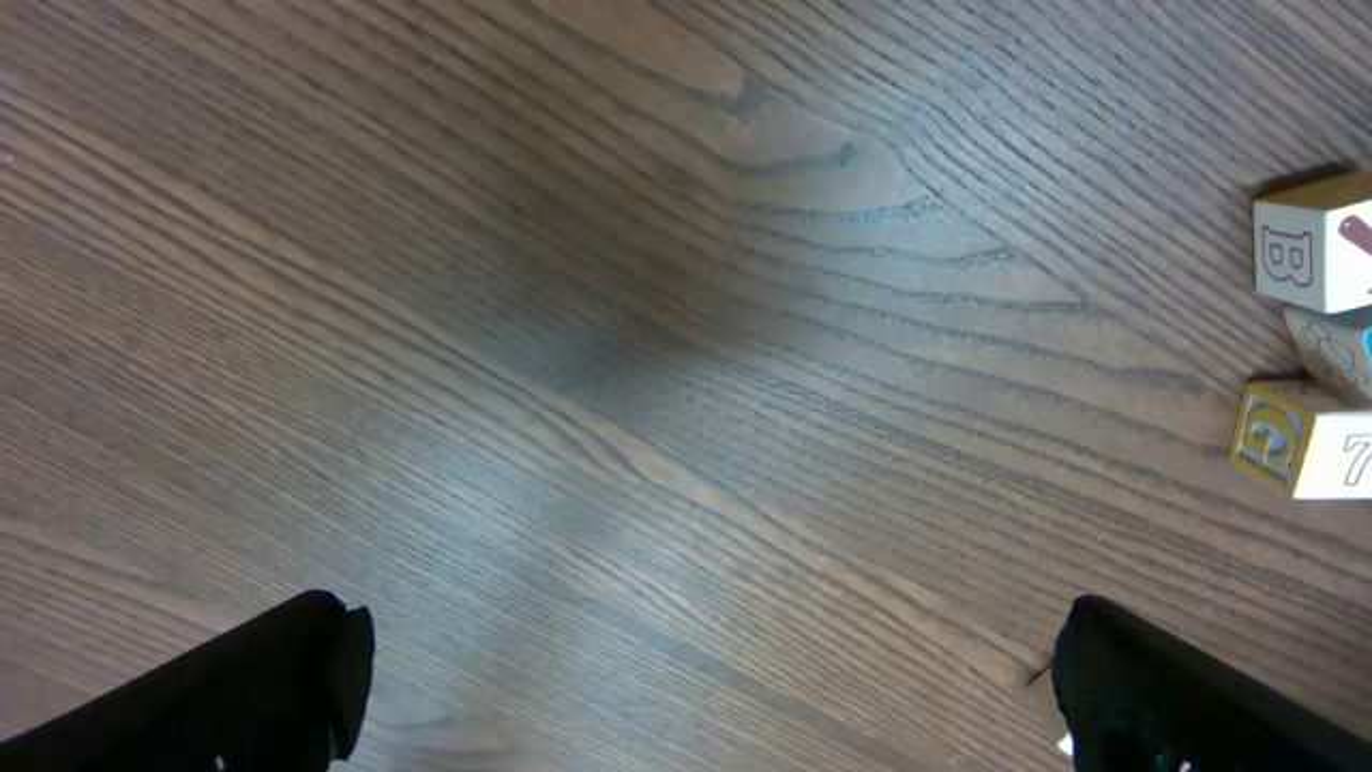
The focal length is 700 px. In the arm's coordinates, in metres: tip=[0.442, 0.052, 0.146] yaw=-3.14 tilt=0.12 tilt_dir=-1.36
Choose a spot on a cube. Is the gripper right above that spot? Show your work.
Cube: pixel (1313, 221)
Going straight down, the gripper lands at: (697, 336)
Error right in the picture ≈ 0.172 m
Error up in the picture ≈ 0.044 m
Picture right, in the arm's axes = (cos(yaw), sin(yaw)) = (cos(-3.14), sin(-3.14)) = (-1.000, -0.002)
Picture up, in the arm's axes = (-sin(yaw), cos(yaw)) = (0.002, -1.000)
Move = error right × picture right + error up × picture up = 0.172 × (-1.000, -0.002) + 0.044 × (0.002, -1.000) = (-0.172, -0.044) m
New position = tip + move = (0.442, 0.052) + (-0.172, -0.044) = (0.270, 0.008) m
Length of the move = √((-0.172)² + (-0.044)²) = 0.178 m
Lined up (within 0.02 m)? 0.178 ≥ 0.02, so no
